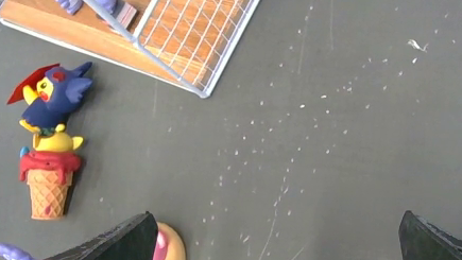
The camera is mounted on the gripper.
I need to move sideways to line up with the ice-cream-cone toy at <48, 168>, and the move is 18 centimeters left.
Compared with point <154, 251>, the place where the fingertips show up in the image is higher.
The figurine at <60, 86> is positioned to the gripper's left.
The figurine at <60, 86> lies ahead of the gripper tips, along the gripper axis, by 19 centimeters.
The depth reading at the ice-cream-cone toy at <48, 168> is 31 centimeters.
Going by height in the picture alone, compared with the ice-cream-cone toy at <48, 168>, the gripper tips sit lower.
